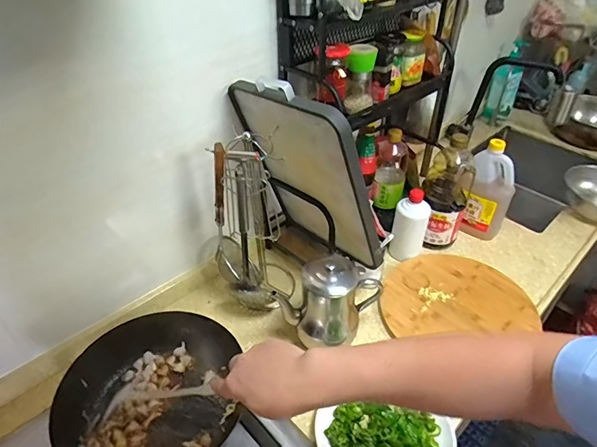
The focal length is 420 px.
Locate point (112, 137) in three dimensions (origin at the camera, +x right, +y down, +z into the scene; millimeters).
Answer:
(-356, -165, 810)

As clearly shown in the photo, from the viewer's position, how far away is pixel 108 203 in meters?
0.882

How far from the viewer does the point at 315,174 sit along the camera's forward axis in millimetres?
760

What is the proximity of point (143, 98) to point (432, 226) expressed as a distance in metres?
0.692

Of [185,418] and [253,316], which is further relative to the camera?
[253,316]

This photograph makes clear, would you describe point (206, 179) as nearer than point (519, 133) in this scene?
Yes

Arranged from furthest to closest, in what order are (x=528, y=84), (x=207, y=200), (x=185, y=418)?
(x=528, y=84)
(x=207, y=200)
(x=185, y=418)

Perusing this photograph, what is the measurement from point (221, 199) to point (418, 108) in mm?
630

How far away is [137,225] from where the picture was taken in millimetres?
928

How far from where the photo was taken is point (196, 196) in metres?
0.842

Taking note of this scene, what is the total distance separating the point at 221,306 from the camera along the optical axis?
3.008ft

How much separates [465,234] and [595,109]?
91.6 cm

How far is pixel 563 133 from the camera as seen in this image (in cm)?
146.7

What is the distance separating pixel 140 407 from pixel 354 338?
0.396 m

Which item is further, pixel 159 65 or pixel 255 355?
pixel 159 65

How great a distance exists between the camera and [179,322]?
2.372 feet

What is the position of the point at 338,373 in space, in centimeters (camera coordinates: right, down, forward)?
(4.1, 15.3, 43.3)

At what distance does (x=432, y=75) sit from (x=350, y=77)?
29.4cm

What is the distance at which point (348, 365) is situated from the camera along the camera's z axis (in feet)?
1.415

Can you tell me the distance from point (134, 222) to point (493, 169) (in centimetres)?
84.6

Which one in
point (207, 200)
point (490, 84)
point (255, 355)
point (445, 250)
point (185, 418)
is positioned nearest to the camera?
point (255, 355)

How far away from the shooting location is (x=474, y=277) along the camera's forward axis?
3.139 ft

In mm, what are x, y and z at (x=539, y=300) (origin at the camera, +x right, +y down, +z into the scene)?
(531, 170, 930)
